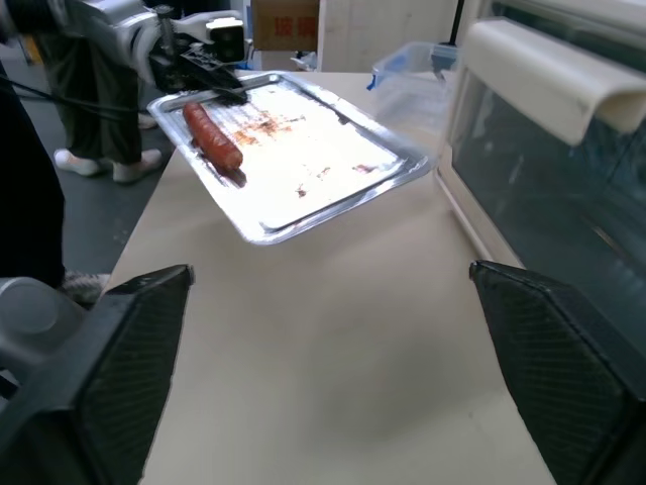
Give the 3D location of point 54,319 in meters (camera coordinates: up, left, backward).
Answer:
(-0.081, 0.276, -0.412)

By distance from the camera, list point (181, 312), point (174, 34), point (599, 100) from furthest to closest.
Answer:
point (174, 34), point (599, 100), point (181, 312)

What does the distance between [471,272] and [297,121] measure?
0.277 m

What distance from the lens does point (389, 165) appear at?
0.301 m

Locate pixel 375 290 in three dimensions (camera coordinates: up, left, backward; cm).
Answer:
(-3.7, -4.4, -30.4)

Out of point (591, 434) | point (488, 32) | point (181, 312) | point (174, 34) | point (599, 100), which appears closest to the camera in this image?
point (591, 434)

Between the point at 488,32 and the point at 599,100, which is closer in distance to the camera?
the point at 599,100

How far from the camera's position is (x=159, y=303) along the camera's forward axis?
80 millimetres

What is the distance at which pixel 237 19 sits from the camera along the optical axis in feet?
1.287

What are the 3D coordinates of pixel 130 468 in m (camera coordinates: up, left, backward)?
(-0.038, 0.031, -0.066)

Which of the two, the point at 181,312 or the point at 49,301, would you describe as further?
the point at 49,301

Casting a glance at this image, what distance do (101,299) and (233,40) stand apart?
0.380 meters

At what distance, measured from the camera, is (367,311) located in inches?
11.31

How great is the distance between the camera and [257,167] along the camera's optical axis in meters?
0.300

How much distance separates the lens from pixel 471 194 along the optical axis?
1.085 feet

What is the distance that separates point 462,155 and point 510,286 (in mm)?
294

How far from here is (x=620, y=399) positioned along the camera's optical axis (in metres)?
0.056

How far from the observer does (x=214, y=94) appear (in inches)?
14.63

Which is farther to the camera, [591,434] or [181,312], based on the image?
[181,312]

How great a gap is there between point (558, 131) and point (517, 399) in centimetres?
14.3

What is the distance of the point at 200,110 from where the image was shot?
328 millimetres

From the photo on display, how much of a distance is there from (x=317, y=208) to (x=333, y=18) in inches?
36.05
